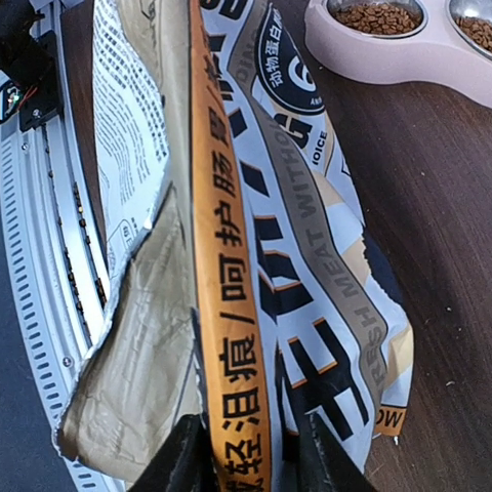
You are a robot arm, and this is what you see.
finger alignment to the pink feeder at (425, 46) - 0.184 m to the right, then 0.159 m up
depth to the pink feeder at (425, 46) - 0.286 m
